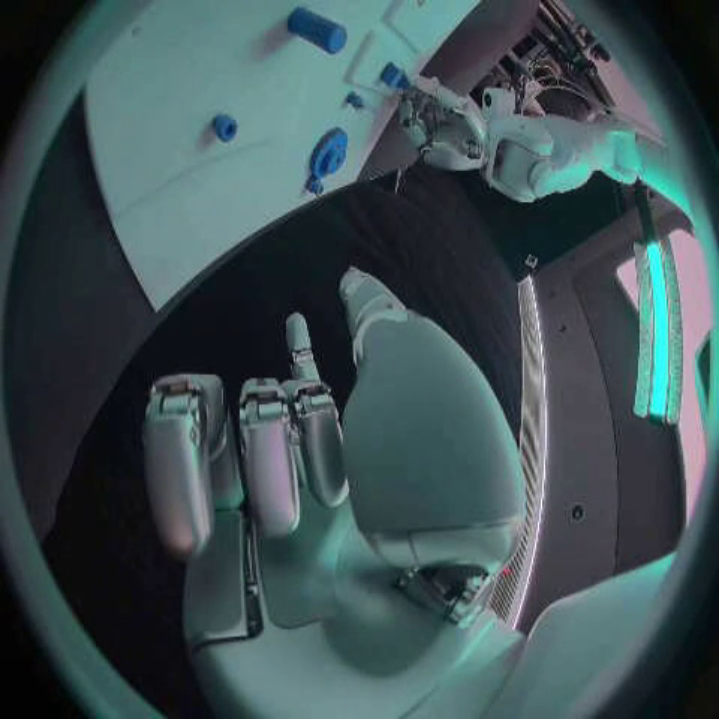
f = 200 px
Give me the range from the camera to pixel [228, 198].
a. 21 centimeters
b. 10 centimeters
c. 7 centimeters
d. 15 centimeters
d
For this image, determine the depth of pixel [198, 228].
a. 14 centimeters
b. 9 centimeters
c. 5 centimeters
d. 22 centimeters
a
Say whether pixel [265, 144] sits closer to the lens than pixel [237, 246] does.
a. No
b. Yes
b
Which is farther out, pixel [229, 156] or pixel [190, 235]?
a. pixel [229, 156]
b. pixel [190, 235]
b
Give an estimate of the distance between pixel [198, 228] and pixel [237, 246].
a. 26 centimeters
b. 14 centimeters
c. 4 centimeters
d. 8 centimeters
d
I need to know if pixel [234, 167] is closer than 6.6 centimeters to the camera.
a. No
b. Yes
a
